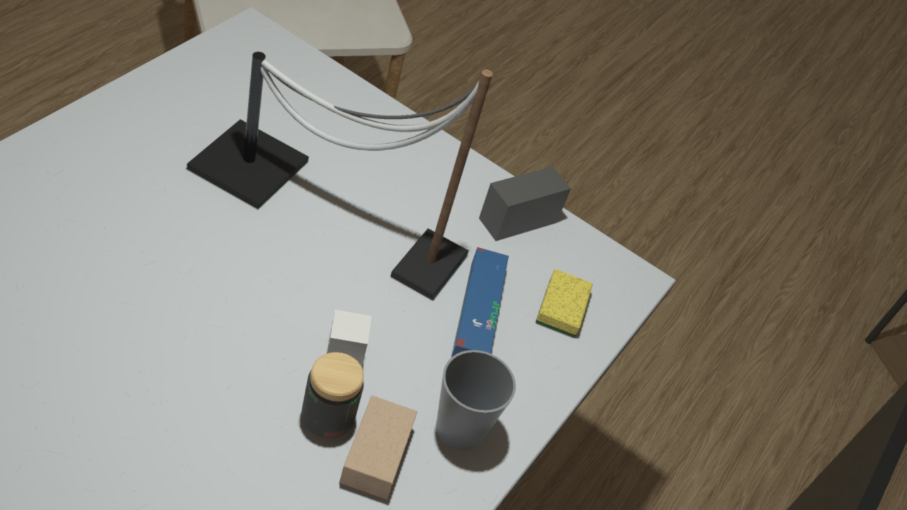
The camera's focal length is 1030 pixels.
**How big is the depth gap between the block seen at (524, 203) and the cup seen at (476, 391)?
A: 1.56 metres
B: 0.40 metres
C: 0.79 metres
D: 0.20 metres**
D: 0.20 metres

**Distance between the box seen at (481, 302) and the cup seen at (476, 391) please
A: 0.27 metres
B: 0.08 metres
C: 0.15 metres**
C: 0.15 metres

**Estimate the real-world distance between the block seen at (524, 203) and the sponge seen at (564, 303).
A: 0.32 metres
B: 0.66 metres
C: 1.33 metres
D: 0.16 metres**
D: 0.16 metres

